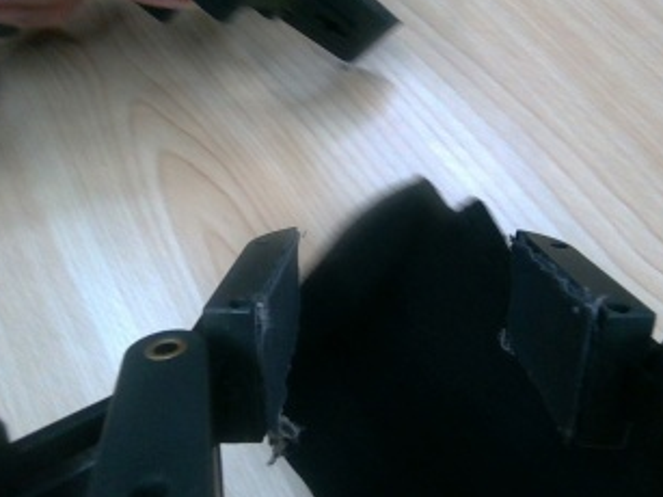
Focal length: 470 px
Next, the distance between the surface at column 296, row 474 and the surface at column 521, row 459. About 65 millimeters.
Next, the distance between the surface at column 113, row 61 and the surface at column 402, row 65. About 119 millimeters.
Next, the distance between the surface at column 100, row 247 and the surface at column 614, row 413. About 158 millimeters.
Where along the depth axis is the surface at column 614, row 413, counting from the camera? About 71 millimeters.
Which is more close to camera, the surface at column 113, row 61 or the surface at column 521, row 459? The surface at column 521, row 459.
